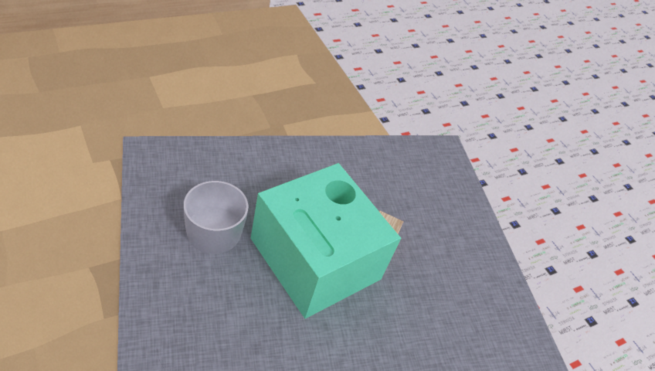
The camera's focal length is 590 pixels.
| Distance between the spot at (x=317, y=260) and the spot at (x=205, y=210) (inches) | 5.7 in |
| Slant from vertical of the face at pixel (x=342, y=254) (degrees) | 90 deg |
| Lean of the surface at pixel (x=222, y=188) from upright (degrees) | 2 deg |
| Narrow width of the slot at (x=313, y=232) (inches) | 0.5 in |
